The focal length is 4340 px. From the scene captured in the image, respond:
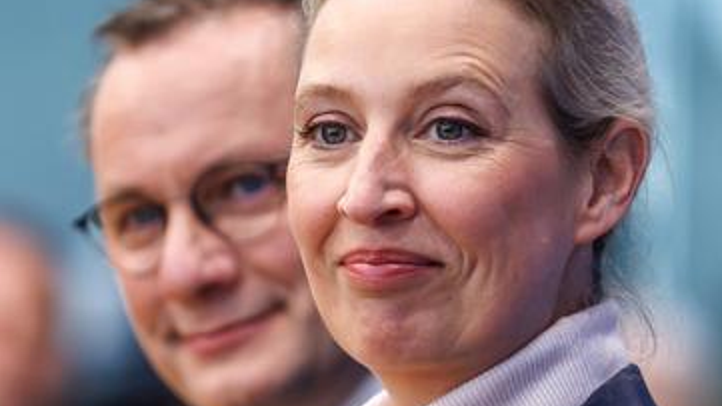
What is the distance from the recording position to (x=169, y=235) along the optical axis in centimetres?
411

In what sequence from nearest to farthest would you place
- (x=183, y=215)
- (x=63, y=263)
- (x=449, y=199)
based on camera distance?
(x=449, y=199), (x=183, y=215), (x=63, y=263)

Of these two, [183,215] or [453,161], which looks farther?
[183,215]

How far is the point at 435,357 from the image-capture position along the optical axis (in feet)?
10.3

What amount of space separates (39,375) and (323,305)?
5.96 m

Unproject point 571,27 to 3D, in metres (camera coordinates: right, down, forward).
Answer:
(0.15, -0.13, 3.20)

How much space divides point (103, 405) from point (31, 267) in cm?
183

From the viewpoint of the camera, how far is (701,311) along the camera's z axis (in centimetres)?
1262

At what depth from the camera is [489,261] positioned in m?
3.13

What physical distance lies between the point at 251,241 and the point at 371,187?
0.97 m

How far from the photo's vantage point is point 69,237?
40.9 ft

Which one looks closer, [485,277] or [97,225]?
[485,277]

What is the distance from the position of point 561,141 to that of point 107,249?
1141 millimetres

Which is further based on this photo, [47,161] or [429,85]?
[47,161]

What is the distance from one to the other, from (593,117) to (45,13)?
1005 cm

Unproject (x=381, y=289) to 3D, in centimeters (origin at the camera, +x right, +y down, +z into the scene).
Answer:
(1, 6, 316)

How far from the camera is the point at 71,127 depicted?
4650 mm

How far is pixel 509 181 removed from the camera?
3.13 m

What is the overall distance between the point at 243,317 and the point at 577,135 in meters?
0.94

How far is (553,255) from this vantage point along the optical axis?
319cm

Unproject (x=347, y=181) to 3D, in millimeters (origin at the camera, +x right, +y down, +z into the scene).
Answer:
(-10, -16, 3188)

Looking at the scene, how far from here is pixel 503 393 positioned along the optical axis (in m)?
3.19

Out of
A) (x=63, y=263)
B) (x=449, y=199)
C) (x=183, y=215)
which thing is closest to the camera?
(x=449, y=199)
